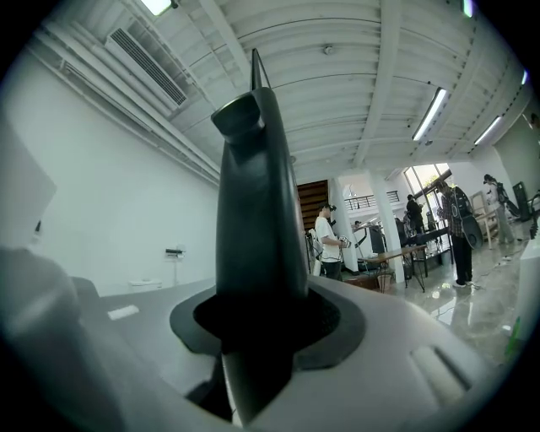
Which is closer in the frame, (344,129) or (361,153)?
(344,129)

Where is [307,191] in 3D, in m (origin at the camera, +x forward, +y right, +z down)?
(3.536, 1.154, -0.597)

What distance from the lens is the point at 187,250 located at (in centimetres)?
173.6

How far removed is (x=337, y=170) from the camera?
262.8 centimetres

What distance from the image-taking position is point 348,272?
2408mm

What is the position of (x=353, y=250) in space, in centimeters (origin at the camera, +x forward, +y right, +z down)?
(224.7, 176.8, 78.5)

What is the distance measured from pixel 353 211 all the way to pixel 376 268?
1.670 meters

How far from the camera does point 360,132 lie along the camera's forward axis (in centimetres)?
178.1

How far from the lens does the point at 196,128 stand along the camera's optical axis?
159.5 centimetres

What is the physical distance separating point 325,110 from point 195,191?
8.214 ft

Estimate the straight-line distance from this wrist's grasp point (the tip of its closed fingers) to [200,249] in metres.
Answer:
2.266

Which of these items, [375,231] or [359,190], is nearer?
[375,231]

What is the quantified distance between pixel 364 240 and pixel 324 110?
8.686 ft

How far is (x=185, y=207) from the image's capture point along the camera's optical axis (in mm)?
1859

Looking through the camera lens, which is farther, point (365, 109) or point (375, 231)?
point (375, 231)

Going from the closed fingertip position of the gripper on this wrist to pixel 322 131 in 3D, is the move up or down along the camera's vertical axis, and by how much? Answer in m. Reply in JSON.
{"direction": "up", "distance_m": 1.414}

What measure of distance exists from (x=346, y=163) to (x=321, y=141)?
3.316ft

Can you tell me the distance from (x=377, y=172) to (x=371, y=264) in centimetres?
200.7

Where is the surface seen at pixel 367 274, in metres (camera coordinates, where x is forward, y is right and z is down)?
(1.928, 1.926, 1.212)

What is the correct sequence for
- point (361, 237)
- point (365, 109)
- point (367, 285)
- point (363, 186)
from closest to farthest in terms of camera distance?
point (365, 109) → point (367, 285) → point (361, 237) → point (363, 186)

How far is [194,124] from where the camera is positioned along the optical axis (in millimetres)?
1521

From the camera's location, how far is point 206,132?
1.691m

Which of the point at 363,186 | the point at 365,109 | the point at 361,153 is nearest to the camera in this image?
the point at 365,109

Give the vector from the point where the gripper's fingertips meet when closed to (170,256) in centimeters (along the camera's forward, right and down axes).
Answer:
(133.4, -131.4, 56.6)

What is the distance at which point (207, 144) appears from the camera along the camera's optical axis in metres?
1.937

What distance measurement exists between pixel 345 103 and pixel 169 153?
2675 mm

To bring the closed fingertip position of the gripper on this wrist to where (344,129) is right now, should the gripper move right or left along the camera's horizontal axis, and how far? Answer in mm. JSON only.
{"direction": "right", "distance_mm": 1338}
